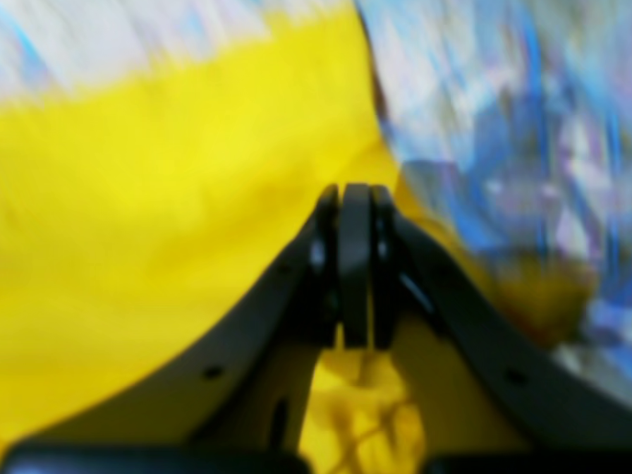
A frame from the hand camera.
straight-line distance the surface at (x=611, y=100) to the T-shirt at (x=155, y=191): 23 cm
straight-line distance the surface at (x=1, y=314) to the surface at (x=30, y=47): 14 cm
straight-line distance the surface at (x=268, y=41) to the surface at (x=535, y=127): 14 cm
